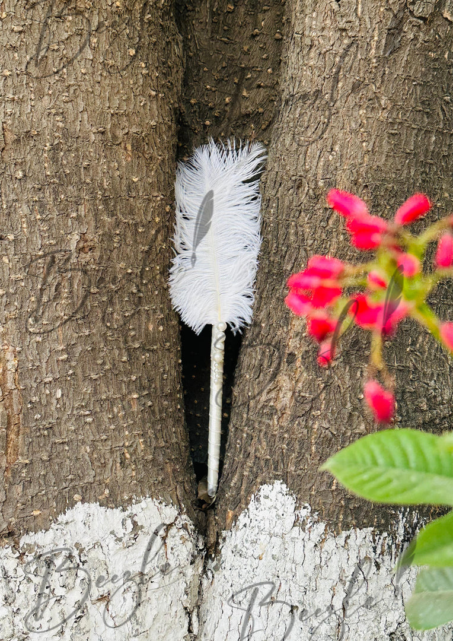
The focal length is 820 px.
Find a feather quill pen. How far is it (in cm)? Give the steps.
Location: (217, 256)
Edges: (209, 495), (220, 146)
Apparent size = sqrt((220 - 209)**2 + (495 - 146)**2) = 349 px
True size ~ 28.1 cm
Distance = focal length * true size / apparent size = 820 * 28.1 / 349 = 66.0 cm
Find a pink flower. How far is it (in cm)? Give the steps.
Location: (319, 280)
Edges: (298, 293), (343, 265)
Apparent size = sqrt((343 - 298)**2 + (293 - 265)**2) = 53 px
True size ~ 2.6 cm
Distance = focal length * true size / apparent size = 820 * 2.6 / 53 = 40.2 cm
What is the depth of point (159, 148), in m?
0.622
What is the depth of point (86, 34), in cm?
58.3
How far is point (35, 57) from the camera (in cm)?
57.5
